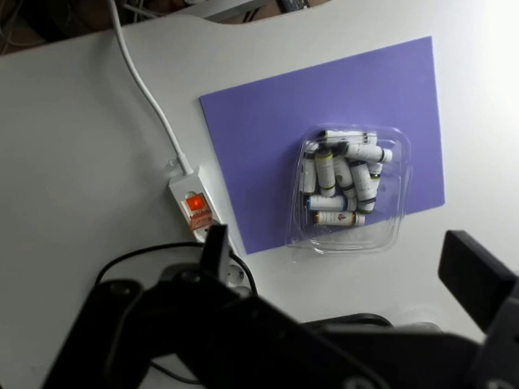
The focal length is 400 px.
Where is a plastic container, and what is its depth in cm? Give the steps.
Position in the image: (331, 231)
Edges: (291, 184), (407, 195)
Size in pixels = √((407 - 291)² + (195 - 184)²) = 117 px
Actual size ≈ 18.1 cm
Distance = focal length × actual size / size in pixels = 400 × 18.1 / 117 = 61.9 cm
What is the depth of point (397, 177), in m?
0.587
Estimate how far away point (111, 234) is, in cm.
60.3
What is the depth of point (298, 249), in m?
0.644
